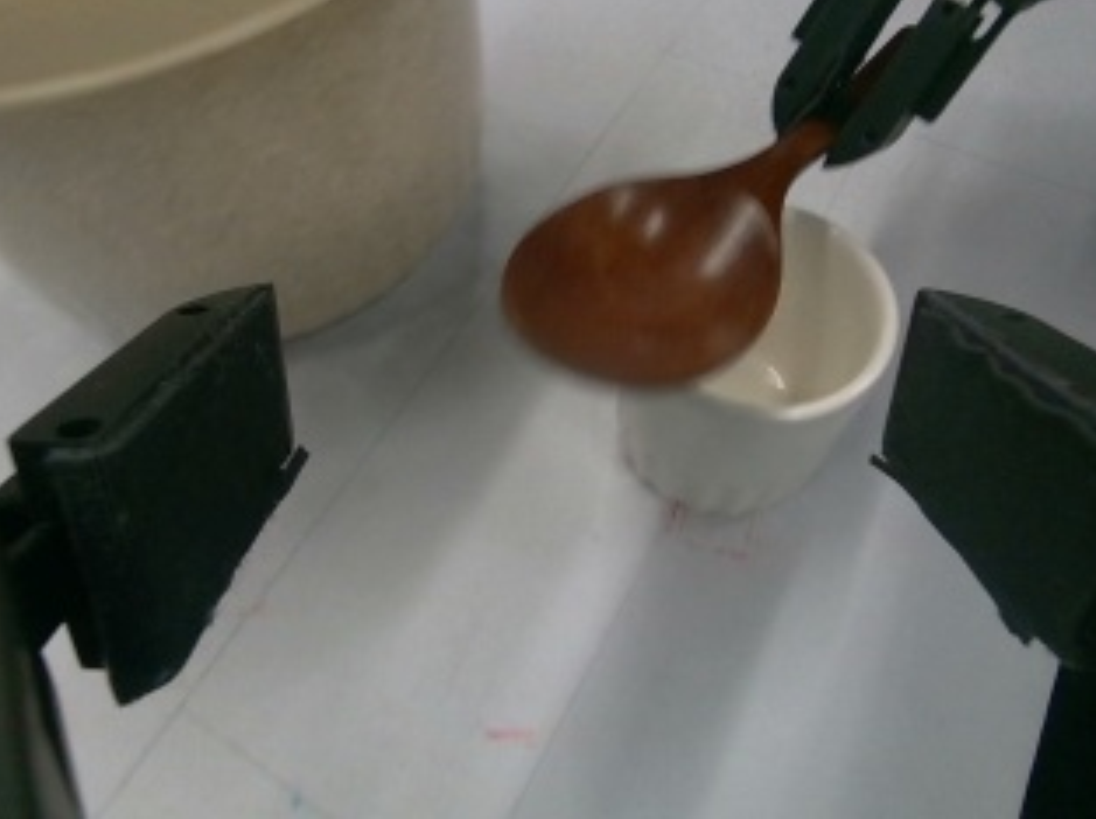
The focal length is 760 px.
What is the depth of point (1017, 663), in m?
0.20
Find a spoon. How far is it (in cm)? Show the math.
Position in the image: (646, 271)
Edge pixels: (659, 181), (721, 367)
Apparent size = sqrt((721 - 659)^2 + (367 - 181)^2) = 196 px
Physical size ≈ 4.1 cm
Depth = focal length * physical size / apparent size = 760 * 4.1 / 196 = 15.9 cm
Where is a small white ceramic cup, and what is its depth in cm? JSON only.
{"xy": [726, 442], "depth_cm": 18.3}
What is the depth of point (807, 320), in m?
0.21
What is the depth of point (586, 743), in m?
0.20
